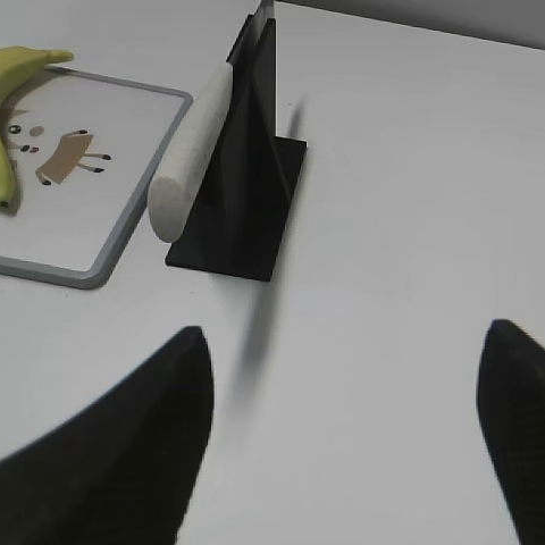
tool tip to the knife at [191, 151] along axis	17.7cm
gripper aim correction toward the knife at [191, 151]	7.6cm left and 0.3cm up
